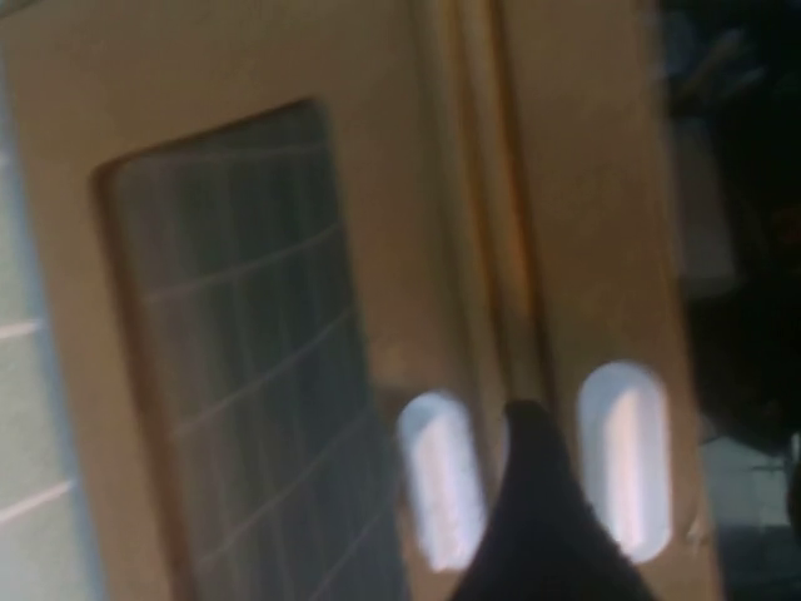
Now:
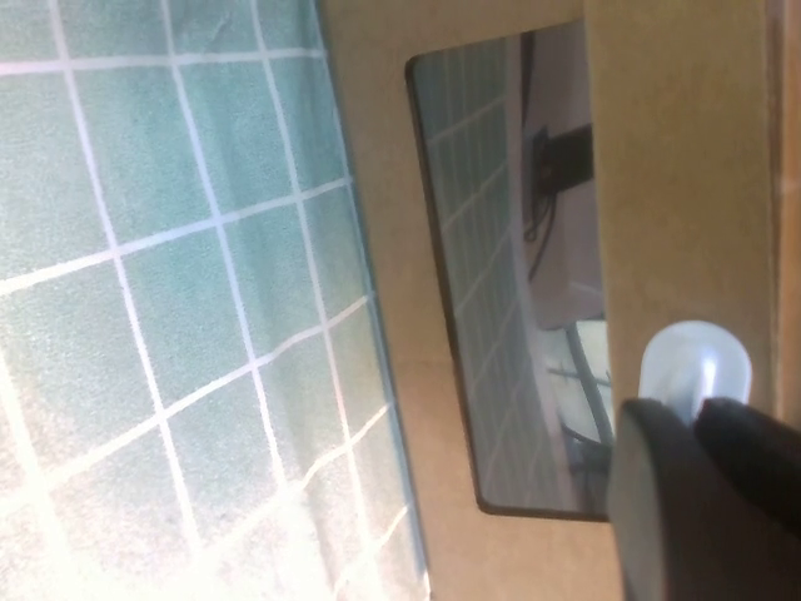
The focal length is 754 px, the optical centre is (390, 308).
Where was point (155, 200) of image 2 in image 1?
out of view
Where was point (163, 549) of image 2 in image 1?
out of view
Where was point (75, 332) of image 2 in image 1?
out of view
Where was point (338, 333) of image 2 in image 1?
[24, 529]
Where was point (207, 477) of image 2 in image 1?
out of view
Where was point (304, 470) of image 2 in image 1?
out of view
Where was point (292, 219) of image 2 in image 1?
out of view
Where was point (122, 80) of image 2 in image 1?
out of view
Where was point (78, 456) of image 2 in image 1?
out of view
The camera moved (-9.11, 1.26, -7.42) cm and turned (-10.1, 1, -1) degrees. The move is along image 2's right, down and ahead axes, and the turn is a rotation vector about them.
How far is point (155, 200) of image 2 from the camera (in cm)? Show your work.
Same point in image 1: out of view, so can't triangulate
Depth: about 22.8 cm
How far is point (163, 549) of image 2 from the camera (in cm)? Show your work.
Same point in image 1: out of view, so can't triangulate
Depth: about 22.3 cm
